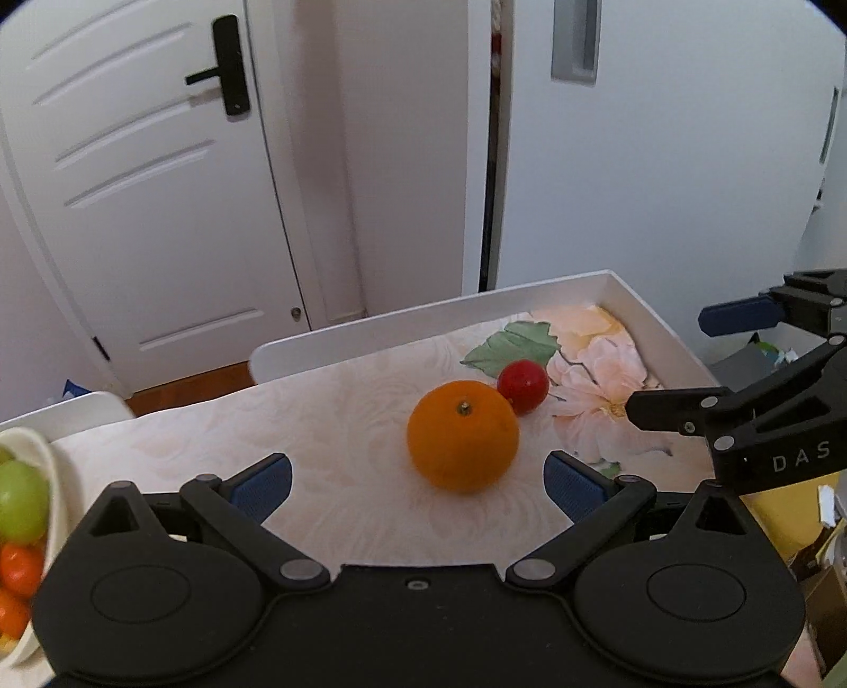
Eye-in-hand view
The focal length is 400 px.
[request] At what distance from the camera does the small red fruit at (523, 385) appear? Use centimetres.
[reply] 23.1 cm
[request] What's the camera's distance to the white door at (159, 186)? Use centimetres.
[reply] 81.5 cm
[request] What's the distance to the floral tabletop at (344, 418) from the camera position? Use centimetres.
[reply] 24.3 cm
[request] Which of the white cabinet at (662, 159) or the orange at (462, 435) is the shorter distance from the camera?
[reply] the orange
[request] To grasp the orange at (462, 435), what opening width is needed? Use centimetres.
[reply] 5.9 cm
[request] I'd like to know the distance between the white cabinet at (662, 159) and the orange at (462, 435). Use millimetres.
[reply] 359 mm
